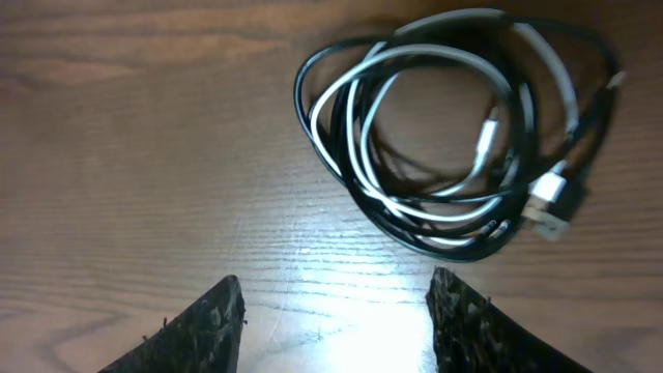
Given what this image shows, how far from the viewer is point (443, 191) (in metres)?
0.195

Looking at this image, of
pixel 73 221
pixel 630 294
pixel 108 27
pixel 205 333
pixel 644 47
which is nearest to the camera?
pixel 205 333

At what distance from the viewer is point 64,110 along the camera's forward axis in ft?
0.791

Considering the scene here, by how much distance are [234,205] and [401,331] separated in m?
0.139

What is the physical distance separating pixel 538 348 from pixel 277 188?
0.584 feet

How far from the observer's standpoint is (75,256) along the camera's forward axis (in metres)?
0.268

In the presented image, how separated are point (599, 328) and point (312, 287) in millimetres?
173

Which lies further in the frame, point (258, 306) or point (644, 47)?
point (258, 306)

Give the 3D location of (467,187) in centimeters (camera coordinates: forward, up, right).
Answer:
(19.4, -0.1, 8.0)

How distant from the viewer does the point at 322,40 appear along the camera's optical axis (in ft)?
0.637

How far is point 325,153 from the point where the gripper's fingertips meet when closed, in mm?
117

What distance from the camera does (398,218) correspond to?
0.654ft

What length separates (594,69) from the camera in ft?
0.554

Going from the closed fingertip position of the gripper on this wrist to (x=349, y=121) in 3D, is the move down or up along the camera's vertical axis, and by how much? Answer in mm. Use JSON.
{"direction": "up", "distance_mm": 70}

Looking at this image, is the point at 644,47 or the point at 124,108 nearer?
the point at 644,47

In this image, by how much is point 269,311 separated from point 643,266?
0.227 meters

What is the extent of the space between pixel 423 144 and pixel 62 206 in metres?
0.273

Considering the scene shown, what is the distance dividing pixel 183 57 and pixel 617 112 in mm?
249

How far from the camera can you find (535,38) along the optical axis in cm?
17.2

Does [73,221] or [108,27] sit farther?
[73,221]

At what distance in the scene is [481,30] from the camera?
6.87 inches

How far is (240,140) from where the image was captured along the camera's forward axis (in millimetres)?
217

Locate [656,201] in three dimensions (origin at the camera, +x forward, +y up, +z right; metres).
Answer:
(0.175, -0.009, 0.172)

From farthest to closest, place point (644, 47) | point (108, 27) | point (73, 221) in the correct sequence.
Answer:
point (73, 221), point (108, 27), point (644, 47)

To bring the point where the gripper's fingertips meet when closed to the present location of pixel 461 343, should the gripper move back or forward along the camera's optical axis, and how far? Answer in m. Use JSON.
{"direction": "back", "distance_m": 0.020}

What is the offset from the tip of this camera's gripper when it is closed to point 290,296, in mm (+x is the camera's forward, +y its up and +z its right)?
(139, -43, -26)

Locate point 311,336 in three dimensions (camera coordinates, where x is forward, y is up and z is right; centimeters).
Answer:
(23.7, -10.7, -1.2)
